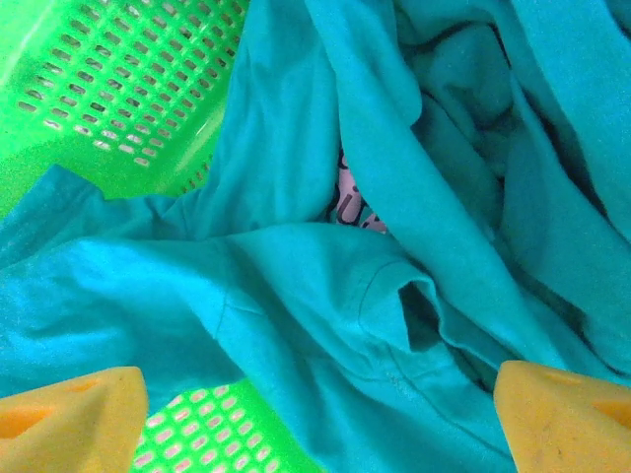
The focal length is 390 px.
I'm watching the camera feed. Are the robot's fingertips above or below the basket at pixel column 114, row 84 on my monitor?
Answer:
Below
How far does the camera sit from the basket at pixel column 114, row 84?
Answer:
0.179 meters
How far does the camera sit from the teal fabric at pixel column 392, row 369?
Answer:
0.142 meters
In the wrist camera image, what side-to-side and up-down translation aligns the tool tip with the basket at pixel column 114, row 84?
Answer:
0.096 meters to the left, 0.060 meters up
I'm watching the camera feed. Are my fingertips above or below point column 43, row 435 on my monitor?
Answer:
Above
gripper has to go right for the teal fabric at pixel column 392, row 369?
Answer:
Yes
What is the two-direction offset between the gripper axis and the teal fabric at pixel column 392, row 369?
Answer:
0.027 meters to the right, 0.033 meters down
